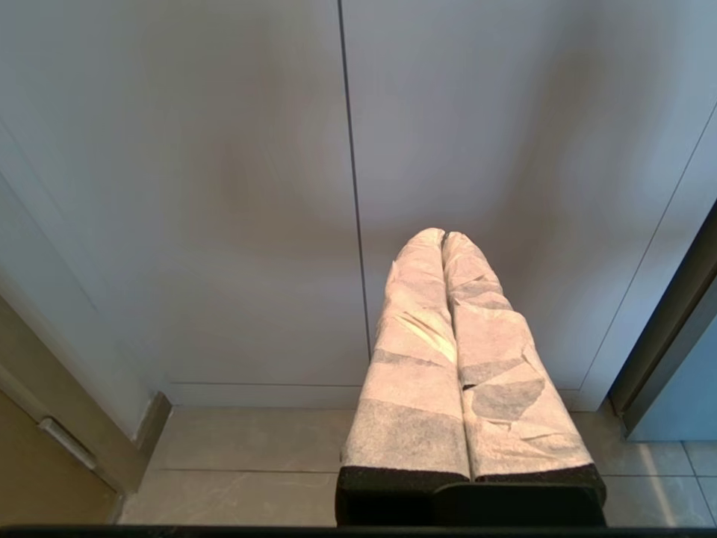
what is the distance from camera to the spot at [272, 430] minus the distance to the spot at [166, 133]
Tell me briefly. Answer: Close to 483 mm.
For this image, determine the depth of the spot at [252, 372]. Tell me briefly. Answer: Maybe 1067 mm.
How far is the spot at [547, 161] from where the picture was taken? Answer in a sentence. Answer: It's 655 mm away.
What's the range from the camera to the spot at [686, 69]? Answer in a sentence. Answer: Its depth is about 554 mm.
